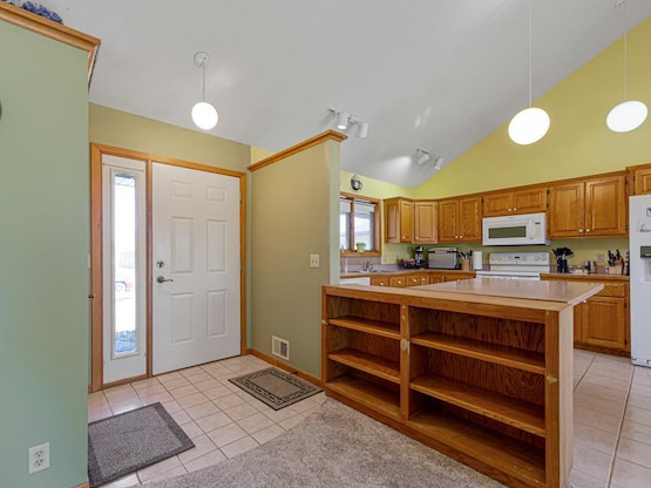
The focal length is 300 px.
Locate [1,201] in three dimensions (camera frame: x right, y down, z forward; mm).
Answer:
(-1523, -201, 1349)

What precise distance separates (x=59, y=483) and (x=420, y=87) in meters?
4.73

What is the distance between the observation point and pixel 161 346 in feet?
9.88

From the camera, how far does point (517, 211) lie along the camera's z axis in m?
4.82

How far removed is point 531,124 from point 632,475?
2.42 metres

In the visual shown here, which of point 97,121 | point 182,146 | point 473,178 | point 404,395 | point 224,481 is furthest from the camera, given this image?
point 473,178

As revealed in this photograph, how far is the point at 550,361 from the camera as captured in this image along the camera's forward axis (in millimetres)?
1531

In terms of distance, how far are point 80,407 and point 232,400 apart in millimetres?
1219

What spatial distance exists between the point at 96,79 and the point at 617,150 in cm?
614

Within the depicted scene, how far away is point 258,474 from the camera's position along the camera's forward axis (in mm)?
1699

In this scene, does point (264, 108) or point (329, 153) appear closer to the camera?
point (329, 153)

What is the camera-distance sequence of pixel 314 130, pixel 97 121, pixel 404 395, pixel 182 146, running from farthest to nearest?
pixel 314 130 > pixel 182 146 > pixel 97 121 > pixel 404 395

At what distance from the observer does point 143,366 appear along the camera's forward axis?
291cm

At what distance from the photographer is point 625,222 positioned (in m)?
3.94

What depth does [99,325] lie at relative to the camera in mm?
2647

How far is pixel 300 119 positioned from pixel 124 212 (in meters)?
2.18

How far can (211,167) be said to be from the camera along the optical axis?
3385 millimetres

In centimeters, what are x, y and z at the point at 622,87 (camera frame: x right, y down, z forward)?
(396, -210, 432)

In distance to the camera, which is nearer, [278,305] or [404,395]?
[404,395]

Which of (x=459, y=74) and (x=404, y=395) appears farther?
(x=459, y=74)

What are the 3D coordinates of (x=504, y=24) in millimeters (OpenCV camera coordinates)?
(1979, -2446, 3514)

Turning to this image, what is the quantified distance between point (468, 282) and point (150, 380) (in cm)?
319

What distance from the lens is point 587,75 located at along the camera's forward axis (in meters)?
4.57
